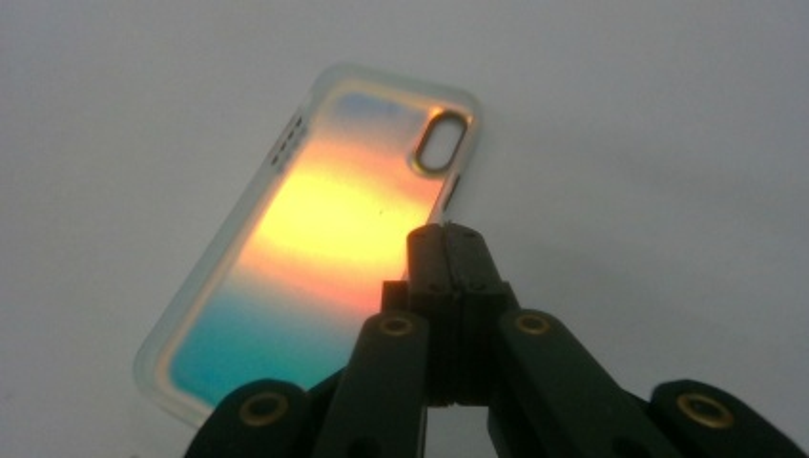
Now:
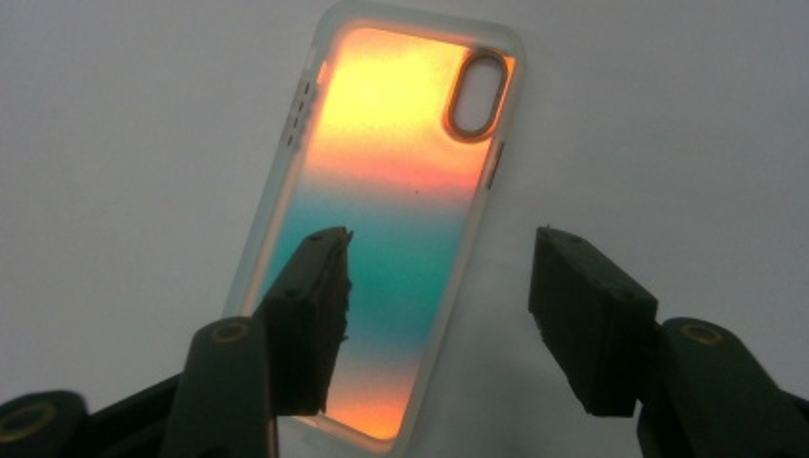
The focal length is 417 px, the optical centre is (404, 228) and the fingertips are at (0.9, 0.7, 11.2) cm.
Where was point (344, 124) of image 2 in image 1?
[323, 155]
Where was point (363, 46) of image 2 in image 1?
[351, 99]
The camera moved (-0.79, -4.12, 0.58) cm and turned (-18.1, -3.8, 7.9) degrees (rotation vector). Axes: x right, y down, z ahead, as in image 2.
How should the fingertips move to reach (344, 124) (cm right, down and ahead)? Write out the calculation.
Same point in image 1: (323, 155)
Lens distortion: small
Corrected for the turn = (323, 155) rotated by (18.1, 3.8, -7.9) degrees = (324, 20)
Disparity in y = 20 - 124 = -104 px
Pixels from centre = 20 - 228 = -208 px
Depth = (focal length · move down - pixels from centre · move ahead) / disparity = (417 · (-4.12) - (-208) · 0.58) / (-104) = (-1718.04 - (-120.64)) / (-104) = -1597.4 / (-104) = 15.4 cm
Right of the camera = (x - centre x) · depth / focal length = (344 - 404) · 15.4 / 417 = -2.2 cm
Down from the camera = (y - centre y) · depth / focal length = (124 - 228) · 15.4 / 417 = -3.8 cm
Offset = (right, down, depth) - fingertips = (-2.2, -3.8, 15.4) - (0.9, 0.7, 11.2) = (-3.1, -4.5, 4.2) cm
Between the fingers? no
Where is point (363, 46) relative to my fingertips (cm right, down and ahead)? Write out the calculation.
Same point in image 1: (351, 99)
Lens distortion: small
Corrected for the turn = (351, 99) rotated by (18.1, 3.8, -7.9) degrees = (343, -56)
Disparity in y = -56 - 46 = -102 px
Pixels from centre = -56 - 228 = -284 px
Depth = (focal length · move down - pixels from centre · move ahead) / disparity = (417 · (-4.12) - (-284) · 0.58) / (-102) = (-1718.04 - (-164.72)) / (-102) = -1553.32 / (-102) = 15.2 cm
Right of the camera = (x - centre x) · depth / focal length = (363 - 404) · 15.2 / 417 = -1.5 cm
Down from the camera = (y - centre y) · depth / focal length = (46 - 228) · 15.2 / 417 = -6.6 cm
Offset = (right, down, depth) - fingertips = (-1.5, -6.6, 15.2) - (0.9, 0.7, 11.2) = (-2.4, -7.3, 4.0) cm
Between the fingers? no
